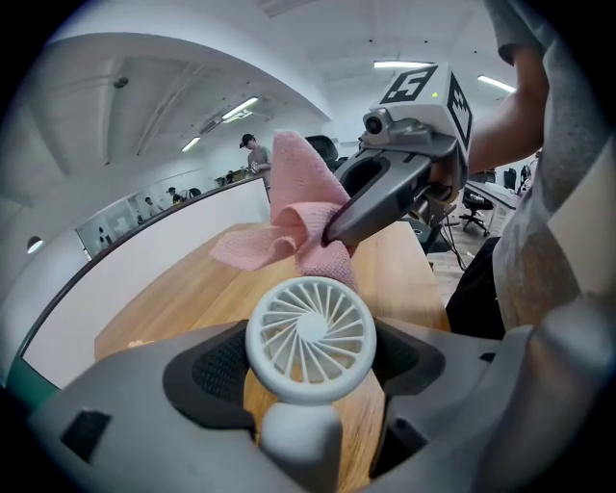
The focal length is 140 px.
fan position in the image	(310, 332)
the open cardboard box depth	No open cardboard box in this image
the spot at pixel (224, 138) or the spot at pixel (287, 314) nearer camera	The spot at pixel (287, 314)
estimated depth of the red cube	Can't see any red cube
